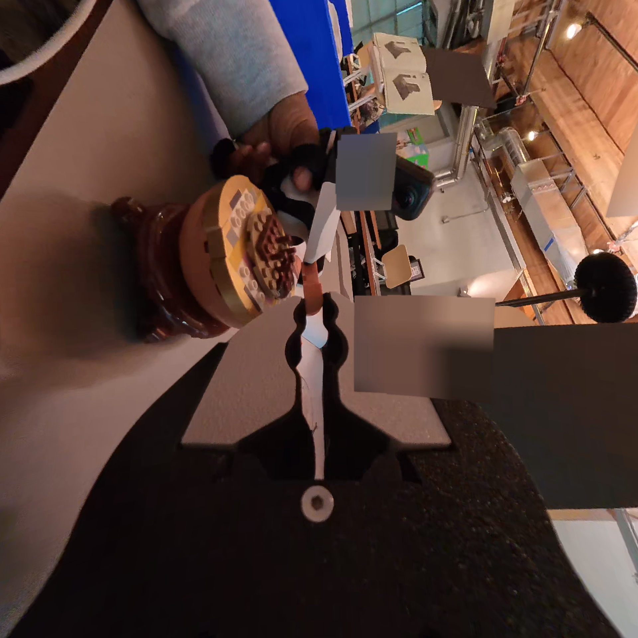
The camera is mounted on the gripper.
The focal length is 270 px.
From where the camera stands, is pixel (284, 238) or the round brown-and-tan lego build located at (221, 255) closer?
round brown-and-tan lego build located at (221, 255)
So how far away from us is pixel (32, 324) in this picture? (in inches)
3.8
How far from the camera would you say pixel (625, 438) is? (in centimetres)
42.9
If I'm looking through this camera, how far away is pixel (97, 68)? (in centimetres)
13.9
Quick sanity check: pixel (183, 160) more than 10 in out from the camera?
no
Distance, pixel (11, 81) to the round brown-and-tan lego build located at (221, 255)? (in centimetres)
10.1
